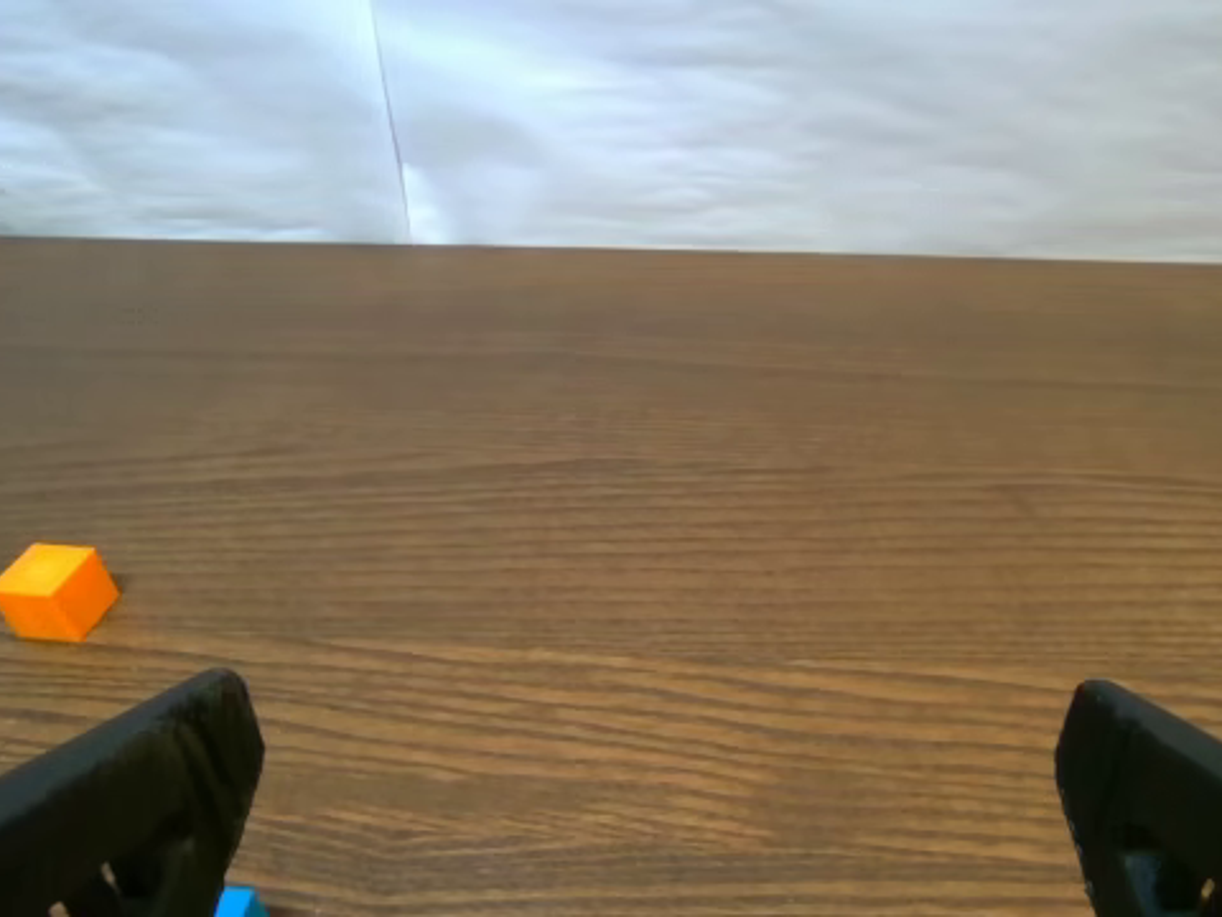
How wide does the orange cube at pixel 52,592 measure?
A) 3.2 inches
B) 1.6 inches
B) 1.6 inches
From the camera, how far is the orange cube at pixel 52,592?
A) 6.3 inches
B) 12.1 inches
B) 12.1 inches
